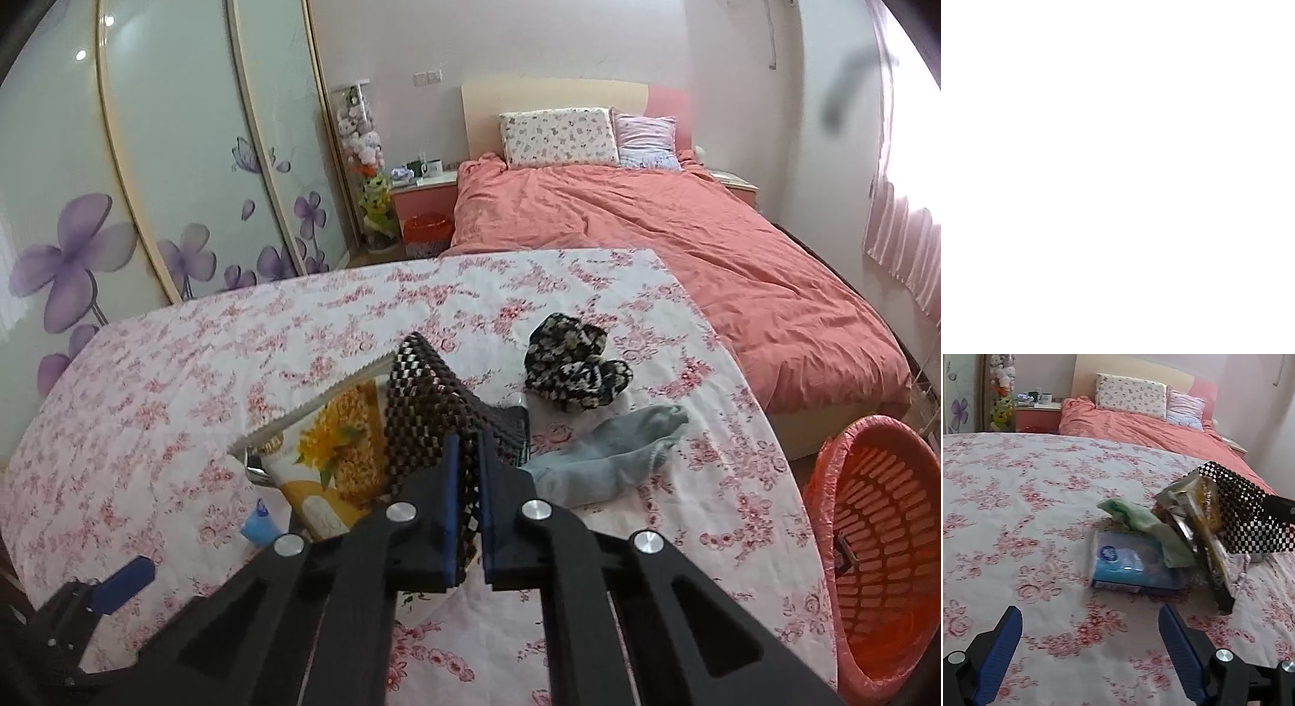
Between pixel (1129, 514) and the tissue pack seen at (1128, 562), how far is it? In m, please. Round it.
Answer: Roughly 0.04 m
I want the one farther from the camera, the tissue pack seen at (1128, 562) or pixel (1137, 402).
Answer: Pixel (1137, 402)
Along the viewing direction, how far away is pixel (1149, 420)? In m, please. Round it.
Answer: Roughly 1.97 m
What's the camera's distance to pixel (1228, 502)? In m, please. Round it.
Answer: Roughly 0.20 m
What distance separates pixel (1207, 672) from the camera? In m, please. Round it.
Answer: Roughly 0.07 m
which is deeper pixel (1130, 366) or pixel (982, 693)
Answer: Pixel (1130, 366)
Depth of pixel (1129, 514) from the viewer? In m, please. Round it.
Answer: Roughly 0.21 m
